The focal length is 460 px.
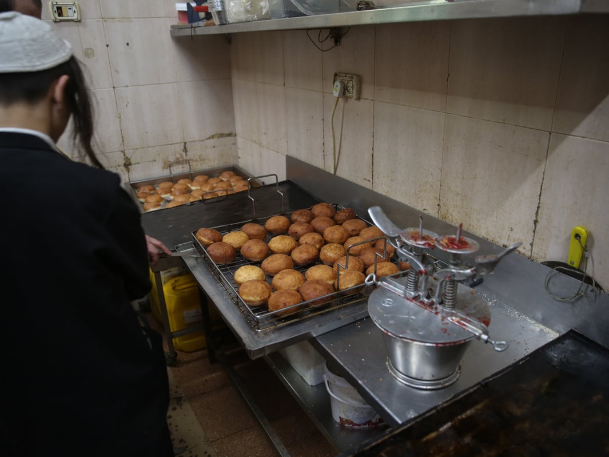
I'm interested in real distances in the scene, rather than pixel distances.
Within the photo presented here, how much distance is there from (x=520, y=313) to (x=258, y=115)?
2.10 m

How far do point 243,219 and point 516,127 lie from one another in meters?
1.28

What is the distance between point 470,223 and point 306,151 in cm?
115

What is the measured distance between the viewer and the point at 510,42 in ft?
4.33

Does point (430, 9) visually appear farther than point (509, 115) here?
No

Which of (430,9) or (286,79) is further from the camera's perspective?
(286,79)

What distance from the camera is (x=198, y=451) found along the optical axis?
2.00 meters

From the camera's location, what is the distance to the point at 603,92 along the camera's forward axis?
44.3 inches

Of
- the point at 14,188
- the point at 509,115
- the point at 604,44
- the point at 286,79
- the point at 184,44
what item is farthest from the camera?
the point at 184,44

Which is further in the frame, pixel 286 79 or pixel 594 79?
pixel 286 79

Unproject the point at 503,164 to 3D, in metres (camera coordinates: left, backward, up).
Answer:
(-0.62, -1.43, 0.20)

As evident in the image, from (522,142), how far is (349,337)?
77 cm

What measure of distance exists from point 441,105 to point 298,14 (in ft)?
2.04

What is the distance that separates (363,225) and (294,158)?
2.71 ft

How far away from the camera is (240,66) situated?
10.1 ft

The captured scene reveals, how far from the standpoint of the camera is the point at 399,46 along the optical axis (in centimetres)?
172

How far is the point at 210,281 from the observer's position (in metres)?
1.71

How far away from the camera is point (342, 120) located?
214 centimetres

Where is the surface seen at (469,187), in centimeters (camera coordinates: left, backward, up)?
(-56, -156, 14)

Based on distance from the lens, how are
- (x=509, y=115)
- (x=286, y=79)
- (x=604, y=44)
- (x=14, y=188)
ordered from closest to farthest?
(x=14, y=188) → (x=604, y=44) → (x=509, y=115) → (x=286, y=79)

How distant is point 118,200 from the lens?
3.38 feet

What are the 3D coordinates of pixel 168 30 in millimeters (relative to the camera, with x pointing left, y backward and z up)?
(873, -2996, 1276)

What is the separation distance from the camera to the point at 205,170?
3292 mm
